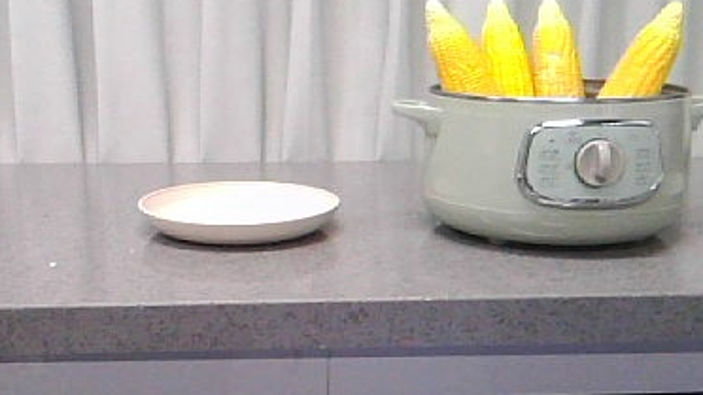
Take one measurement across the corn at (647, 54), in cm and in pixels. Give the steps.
Real span ≈ 4.3 cm
Opposite edges: (630, 44), (670, 69)
Span in pixels = √((670 - 630)² + (69 - 44)²) = 47 px
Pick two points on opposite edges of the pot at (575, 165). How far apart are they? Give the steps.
Real span ≈ 22.2 cm
Opposite edges: (426, 165), (686, 165)
Span in pixels = 686 - 426 = 260 px
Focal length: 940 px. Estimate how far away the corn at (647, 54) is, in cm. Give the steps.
Depth = focal length × real span / span in pixels = 940 × 4.3 / 47 = 86.0 cm
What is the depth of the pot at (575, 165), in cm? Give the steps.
Depth = focal length × real span / span in pixels = 940 × 22.2 / 260 = 80.3 cm
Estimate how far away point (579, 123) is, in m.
0.766
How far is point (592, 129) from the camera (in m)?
0.765
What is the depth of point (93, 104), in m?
1.283
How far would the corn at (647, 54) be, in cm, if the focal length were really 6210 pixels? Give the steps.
Depth = focal length × real span / span in pixels = 6210 × 4.3 / 47 = 568.1 cm
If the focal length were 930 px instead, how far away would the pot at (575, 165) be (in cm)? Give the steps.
Depth = focal length × real span / span in pixels = 930 × 22.2 / 260 = 79.4 cm
